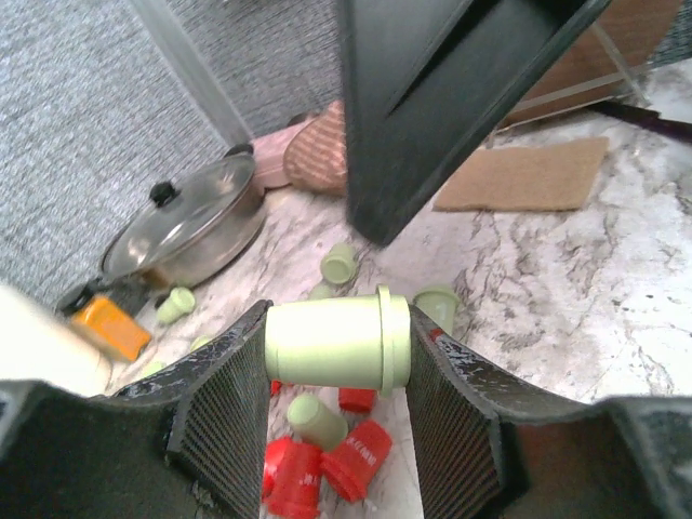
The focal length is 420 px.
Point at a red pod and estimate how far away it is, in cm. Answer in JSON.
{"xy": [294, 500], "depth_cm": 25.8}
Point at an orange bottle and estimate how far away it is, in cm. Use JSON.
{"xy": [94, 316], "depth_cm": 49.0}
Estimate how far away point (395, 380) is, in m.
0.130
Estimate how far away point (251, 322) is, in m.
0.120
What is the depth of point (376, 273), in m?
0.432
